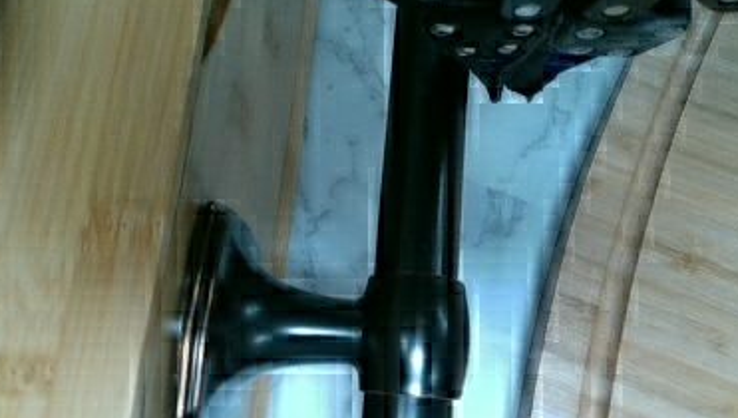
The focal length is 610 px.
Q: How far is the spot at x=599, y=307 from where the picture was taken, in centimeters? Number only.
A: 20.8
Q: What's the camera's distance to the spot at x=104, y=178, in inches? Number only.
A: 4.5
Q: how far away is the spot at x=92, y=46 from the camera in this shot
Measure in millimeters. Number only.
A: 120
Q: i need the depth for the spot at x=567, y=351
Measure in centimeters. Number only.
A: 20.5
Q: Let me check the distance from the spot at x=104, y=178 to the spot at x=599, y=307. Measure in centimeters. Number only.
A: 16.3
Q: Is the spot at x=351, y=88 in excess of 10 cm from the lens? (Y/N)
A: Y.
